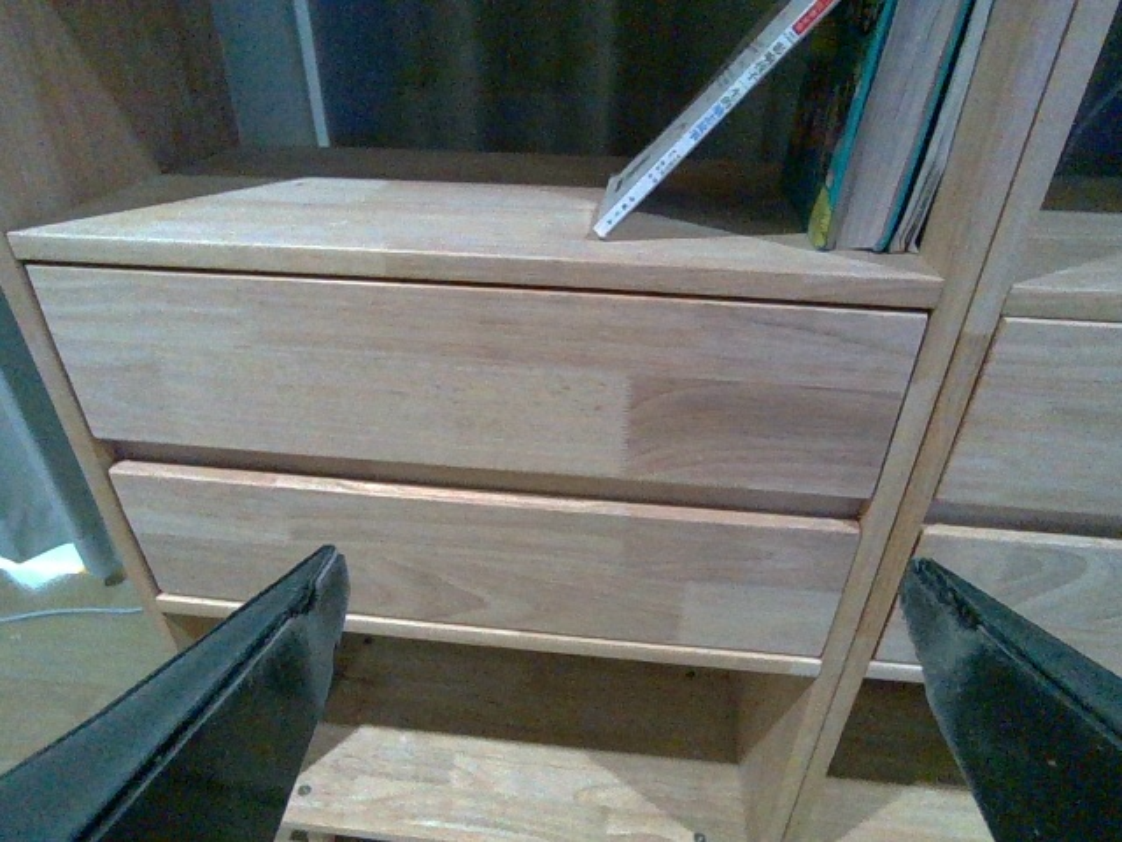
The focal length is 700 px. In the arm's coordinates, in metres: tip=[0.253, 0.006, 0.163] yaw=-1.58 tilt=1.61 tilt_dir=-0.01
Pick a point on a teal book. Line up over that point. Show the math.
Teal book: at (886, 114)
Where the gripper would land: (600, 831)
Gap right in the picture ~ 0.166 m
Gap up in the picture ~ 0.329 m
Picture right, in the arm's axes = (cos(yaw), sin(yaw)) = (cos(-1.58), sin(-1.58)) = (-0.009, -1.000)
Picture up, in the arm's axes = (-sin(yaw), cos(yaw)) = (1.000, -0.009)
Move = gap right * picture right + gap up * picture up = 0.166 * (-0.009, -1.000) + 0.329 * (1.000, -0.009) = (0.328, -0.169) m
Goal = tip + move = (0.253, 0.006) + (0.328, -0.169) = (0.581, -0.163) m
Length of the move = sqrt(0.328**2 + (-0.169)**2) = 0.369 m
Lined up before moving (within 0.02 m)? 0.369 >= 0.02, so no
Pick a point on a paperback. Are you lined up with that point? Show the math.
Paperback: at (719, 109)
Where the gripper would land: (600, 831)
Gap right in the picture ~ 0.076 m
Gap up in the picture ~ 0.332 m
Picture right, in the arm's axes = (cos(yaw), sin(yaw)) = (cos(-1.58), sin(-1.58)) = (-0.009, -1.000)
Picture up, in the arm's axes = (-sin(yaw), cos(yaw)) = (1.000, -0.009)
Move = gap right * picture right + gap up * picture up = 0.076 * (-0.009, -1.000) + 0.332 * (1.000, -0.009) = (0.331, -0.079) m
Goal = tip + move = (0.253, 0.006) + (0.331, -0.079) = (0.584, -0.073) m
Length of the move = sqrt(0.331**2 + (-0.079)**2) = 0.340 m
Lined up (within 0.02 m)? 0.340 >= 0.02, so no
